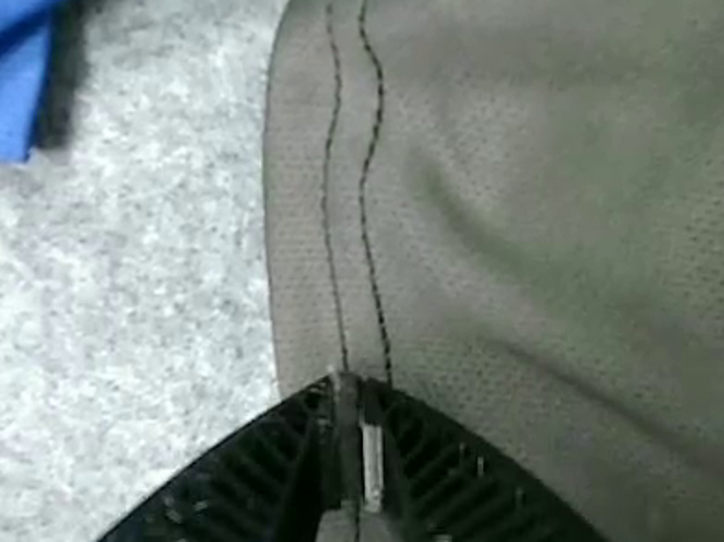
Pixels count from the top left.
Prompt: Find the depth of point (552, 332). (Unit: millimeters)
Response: 138

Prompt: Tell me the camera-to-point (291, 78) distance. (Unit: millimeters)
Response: 143

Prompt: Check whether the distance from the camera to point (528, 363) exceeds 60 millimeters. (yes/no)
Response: yes

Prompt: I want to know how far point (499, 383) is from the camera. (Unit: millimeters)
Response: 135

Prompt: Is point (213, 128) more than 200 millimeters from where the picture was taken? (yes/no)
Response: no

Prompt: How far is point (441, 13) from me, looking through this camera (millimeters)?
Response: 137

